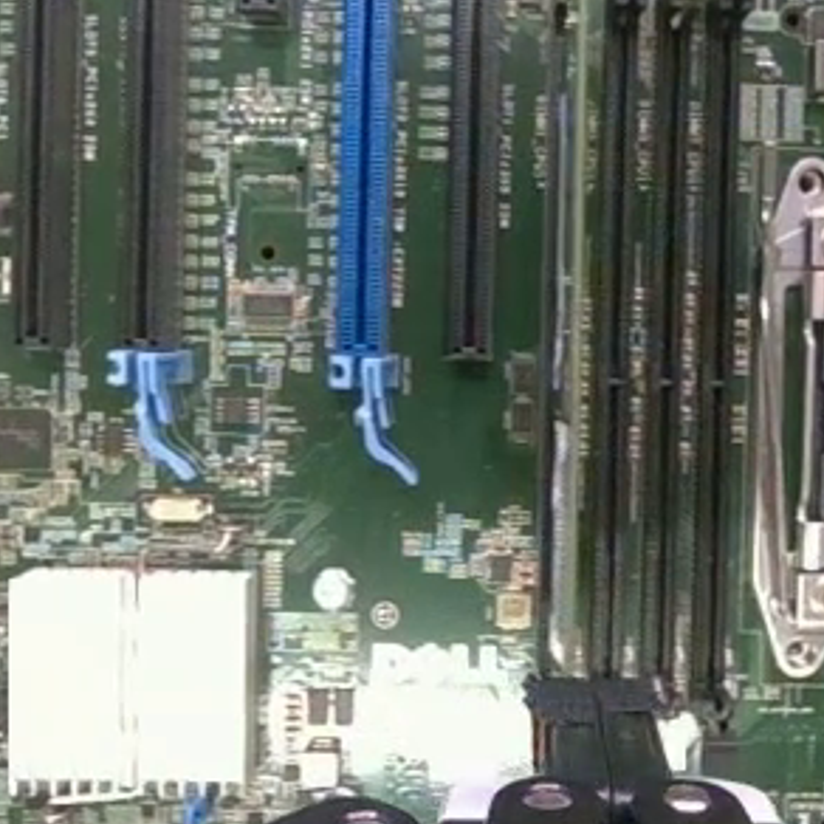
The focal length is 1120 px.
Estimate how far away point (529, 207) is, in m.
0.220
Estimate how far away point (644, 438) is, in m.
0.220
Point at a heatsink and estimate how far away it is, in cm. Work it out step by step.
Location: (134, 664)
Opposite edges: (9, 684), (249, 684)
Size in pixels = 249 - 9 = 240 px
Real size ≈ 4.5 cm
Distance from the camera = focal length * real size / size in pixels = 1120 * 4.5 / 240 = 21.0 cm
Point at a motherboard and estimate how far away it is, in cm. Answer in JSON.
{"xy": [509, 182], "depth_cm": 22.0}
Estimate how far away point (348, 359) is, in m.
0.206
